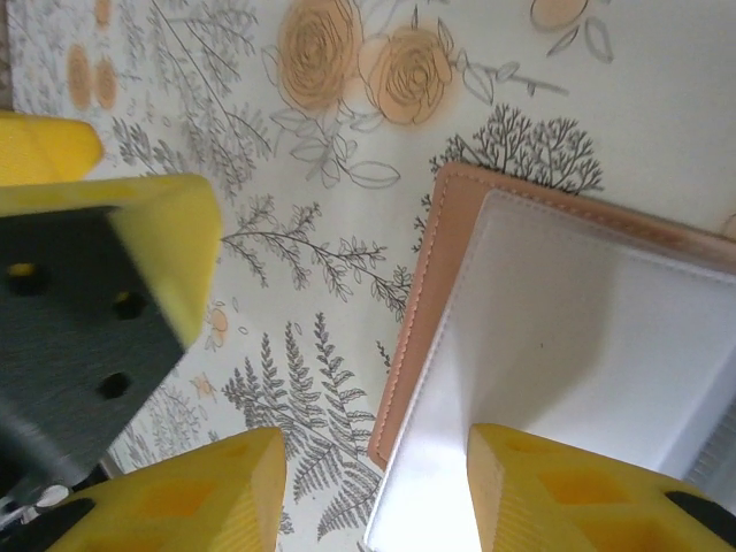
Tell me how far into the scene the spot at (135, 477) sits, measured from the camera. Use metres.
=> 0.070 metres
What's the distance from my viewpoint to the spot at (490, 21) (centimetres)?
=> 11.2 centimetres
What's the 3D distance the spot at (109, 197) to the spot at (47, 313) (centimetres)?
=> 2.5 centimetres
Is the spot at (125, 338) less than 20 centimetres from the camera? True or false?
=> true
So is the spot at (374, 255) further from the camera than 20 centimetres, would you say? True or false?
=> false
